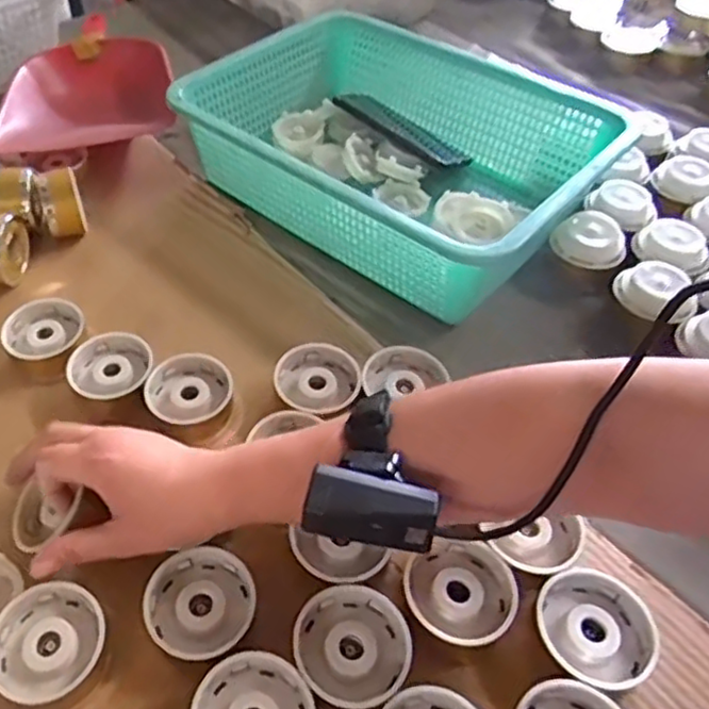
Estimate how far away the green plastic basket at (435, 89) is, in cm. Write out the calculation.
Endpoints: (213, 62), (536, 251)
Physical span ≈ 37.6 cm
Span in pixels = √((536 - 213)² + (251 - 62)²) = 374 px
Focal length ≈ 710 px
Depth = focal length × physical span / span in pixels = 710 × 37.6 / 374 = 71.4 cm
